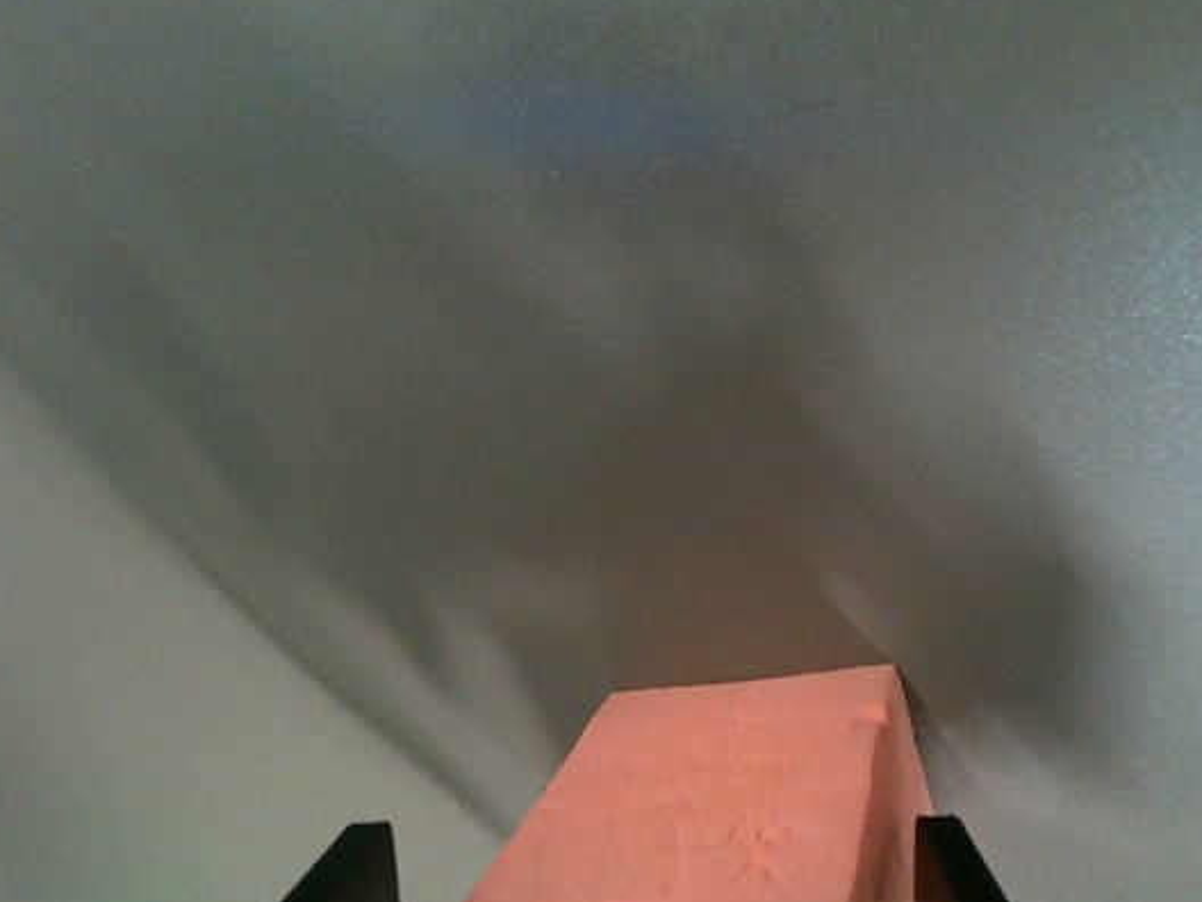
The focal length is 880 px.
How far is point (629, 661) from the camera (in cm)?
17.0
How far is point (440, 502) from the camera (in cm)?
16.8
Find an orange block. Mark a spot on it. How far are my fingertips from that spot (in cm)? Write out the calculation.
Where the fingertips would meet: pixel (658, 841), depth: about 16.4 cm
Orange block: pixel (697, 898), depth: about 11.8 cm
Ahead = object depth - fingertip depth = 11.8 - 16.4 = -4.6 cm
Right of the fingertips: about 0.8 cm
Down from the fingertips: about -0.9 cm
Distance = sqrt(ahead^2 + right^2 + down^2) = sqrt((-4.6)^2 + 0.8^2 + (-0.9)^2) = 4.8 cm
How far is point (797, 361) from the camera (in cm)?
13.8
